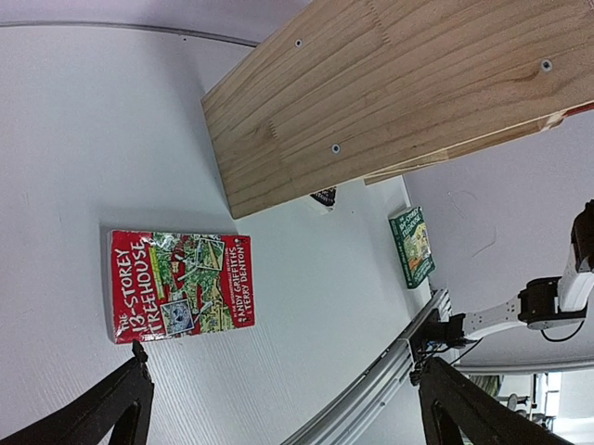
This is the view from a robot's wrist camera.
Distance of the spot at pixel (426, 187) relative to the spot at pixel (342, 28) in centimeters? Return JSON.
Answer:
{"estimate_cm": 72.1}
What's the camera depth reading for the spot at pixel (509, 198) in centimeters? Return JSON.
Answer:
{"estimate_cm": 72.9}
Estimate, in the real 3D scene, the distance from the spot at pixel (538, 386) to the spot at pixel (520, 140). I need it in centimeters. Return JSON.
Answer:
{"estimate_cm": 474.7}
